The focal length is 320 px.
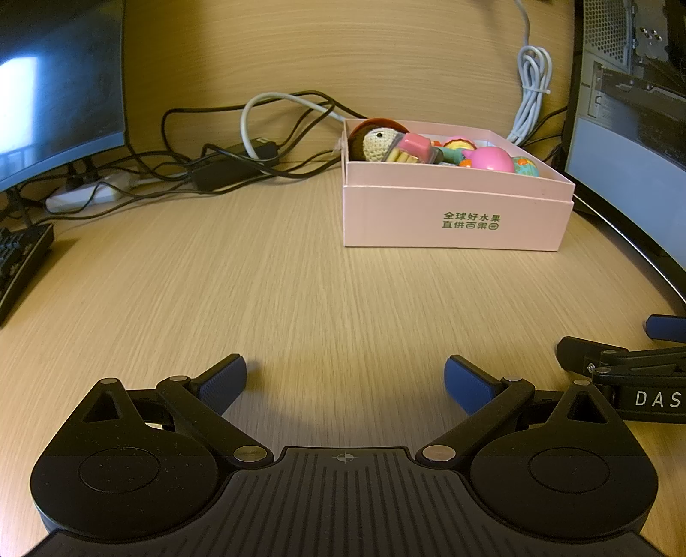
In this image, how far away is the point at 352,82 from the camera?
36.1 centimetres

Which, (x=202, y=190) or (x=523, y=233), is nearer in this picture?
(x=523, y=233)

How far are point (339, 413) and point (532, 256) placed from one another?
0.201 meters

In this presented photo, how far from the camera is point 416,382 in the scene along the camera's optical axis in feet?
0.490

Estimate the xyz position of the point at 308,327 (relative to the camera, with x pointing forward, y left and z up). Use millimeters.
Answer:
(180, 21, -25)

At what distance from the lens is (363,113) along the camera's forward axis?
38.8cm

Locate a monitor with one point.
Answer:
[55,86]

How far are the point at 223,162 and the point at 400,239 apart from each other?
0.251 metres

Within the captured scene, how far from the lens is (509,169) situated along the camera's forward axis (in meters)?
0.207

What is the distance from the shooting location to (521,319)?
0.593ft

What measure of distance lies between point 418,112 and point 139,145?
1.393 feet

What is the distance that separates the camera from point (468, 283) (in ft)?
0.690

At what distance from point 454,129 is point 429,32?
14.7 centimetres

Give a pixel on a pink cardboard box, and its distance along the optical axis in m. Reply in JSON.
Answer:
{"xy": [454, 214], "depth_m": 0.220}

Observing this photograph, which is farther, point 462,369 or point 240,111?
point 240,111

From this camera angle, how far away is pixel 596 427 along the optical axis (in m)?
0.055

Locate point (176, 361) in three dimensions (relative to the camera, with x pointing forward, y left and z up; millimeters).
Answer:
(156, 94, -43)

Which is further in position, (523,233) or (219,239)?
(219,239)

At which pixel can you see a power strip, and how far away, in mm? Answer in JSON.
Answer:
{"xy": [81, 197], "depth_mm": 367}

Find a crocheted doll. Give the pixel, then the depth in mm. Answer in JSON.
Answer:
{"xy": [377, 141], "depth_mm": 286}

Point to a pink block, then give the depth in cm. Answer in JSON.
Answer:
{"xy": [415, 145], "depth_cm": 25.4}

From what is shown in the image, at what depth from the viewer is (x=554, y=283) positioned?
208 mm
